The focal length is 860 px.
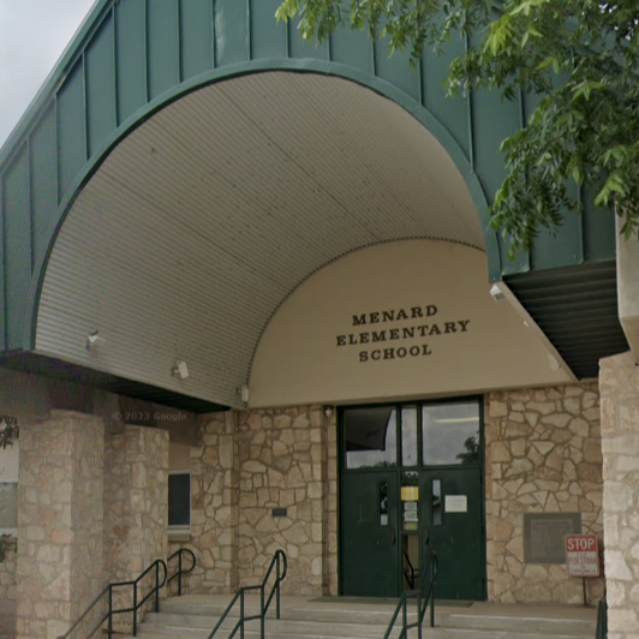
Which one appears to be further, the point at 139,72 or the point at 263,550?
the point at 263,550

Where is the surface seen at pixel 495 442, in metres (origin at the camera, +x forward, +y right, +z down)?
(11.41, 2.38, 1.67)

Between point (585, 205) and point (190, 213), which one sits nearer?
point (585, 205)

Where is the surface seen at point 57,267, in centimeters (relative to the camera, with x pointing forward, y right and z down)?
(921, -278, -54)

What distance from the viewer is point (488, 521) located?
443 inches

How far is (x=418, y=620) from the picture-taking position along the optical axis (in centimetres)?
861

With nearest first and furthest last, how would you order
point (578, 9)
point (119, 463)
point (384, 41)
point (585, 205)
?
point (578, 9) → point (585, 205) → point (384, 41) → point (119, 463)

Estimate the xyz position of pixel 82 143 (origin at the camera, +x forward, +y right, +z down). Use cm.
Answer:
(925, -250, -184)

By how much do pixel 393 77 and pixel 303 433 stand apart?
20.7 feet

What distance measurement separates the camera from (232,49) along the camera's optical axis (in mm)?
8638

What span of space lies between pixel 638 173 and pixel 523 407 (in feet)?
22.2

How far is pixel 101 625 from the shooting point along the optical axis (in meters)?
10.3

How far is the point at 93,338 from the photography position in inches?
380

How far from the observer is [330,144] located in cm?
970

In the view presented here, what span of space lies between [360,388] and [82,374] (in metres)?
4.05

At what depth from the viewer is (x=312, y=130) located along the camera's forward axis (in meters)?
9.38

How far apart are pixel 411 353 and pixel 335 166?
10.3ft

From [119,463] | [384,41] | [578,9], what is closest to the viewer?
[578,9]

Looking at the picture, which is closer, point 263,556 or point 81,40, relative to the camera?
point 81,40

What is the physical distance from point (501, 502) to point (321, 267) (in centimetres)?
435

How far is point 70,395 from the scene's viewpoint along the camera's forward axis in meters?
10.7

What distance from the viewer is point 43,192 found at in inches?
368

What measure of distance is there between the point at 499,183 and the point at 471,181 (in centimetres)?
23
